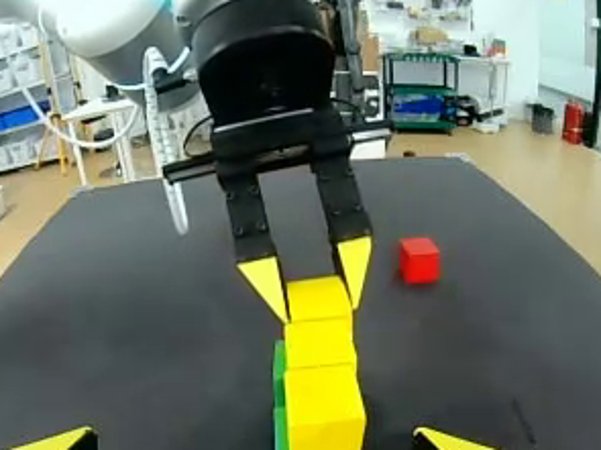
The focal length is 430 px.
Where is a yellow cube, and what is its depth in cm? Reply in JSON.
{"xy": [322, 396], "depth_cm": 16.6}
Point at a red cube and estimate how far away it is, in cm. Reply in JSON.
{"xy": [416, 257], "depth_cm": 36.8}
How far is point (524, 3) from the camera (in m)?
3.347
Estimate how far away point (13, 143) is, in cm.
377.9
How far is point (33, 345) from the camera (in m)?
0.346
